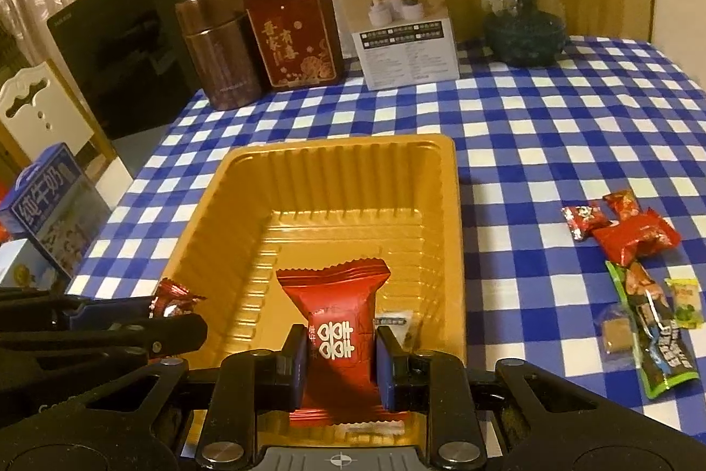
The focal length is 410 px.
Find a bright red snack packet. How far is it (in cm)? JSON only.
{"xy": [339, 327], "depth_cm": 13.6}
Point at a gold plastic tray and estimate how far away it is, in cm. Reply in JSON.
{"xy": [342, 149], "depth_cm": 35.9}
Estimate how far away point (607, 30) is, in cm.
52.7
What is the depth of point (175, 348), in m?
0.17
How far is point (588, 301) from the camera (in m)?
0.26
